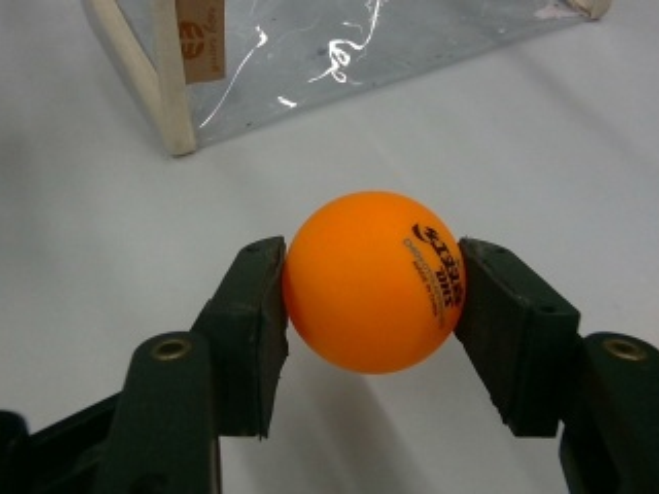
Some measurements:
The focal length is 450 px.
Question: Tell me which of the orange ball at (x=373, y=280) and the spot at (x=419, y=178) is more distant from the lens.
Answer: The more distant is the spot at (x=419, y=178).

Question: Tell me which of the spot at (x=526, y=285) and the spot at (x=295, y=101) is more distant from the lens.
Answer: The more distant is the spot at (x=295, y=101).

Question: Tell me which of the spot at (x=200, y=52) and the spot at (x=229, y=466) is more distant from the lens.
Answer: The more distant is the spot at (x=200, y=52).

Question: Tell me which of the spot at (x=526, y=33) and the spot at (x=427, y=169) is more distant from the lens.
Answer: The more distant is the spot at (x=526, y=33).

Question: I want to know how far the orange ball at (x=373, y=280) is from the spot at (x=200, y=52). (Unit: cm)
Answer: About 13.8 centimetres, straight-line.

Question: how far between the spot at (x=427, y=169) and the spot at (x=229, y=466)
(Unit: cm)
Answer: Straight line: 13.2 centimetres.

